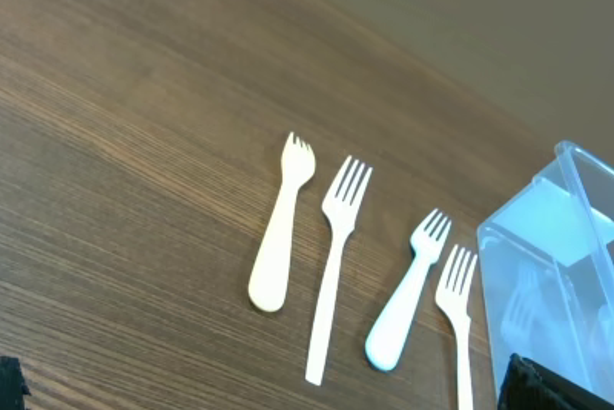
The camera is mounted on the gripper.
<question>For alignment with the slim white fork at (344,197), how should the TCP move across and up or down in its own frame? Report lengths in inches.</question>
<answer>right by 2.3 in, down by 3.2 in</answer>
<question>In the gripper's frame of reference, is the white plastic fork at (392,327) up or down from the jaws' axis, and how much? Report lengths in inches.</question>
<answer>down by 5.1 in</answer>
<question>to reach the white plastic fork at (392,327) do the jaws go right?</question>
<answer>yes</answer>
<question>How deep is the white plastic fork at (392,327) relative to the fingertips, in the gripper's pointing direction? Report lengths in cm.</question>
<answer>17.0 cm</answer>
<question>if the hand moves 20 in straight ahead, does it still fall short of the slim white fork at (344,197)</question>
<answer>no</answer>
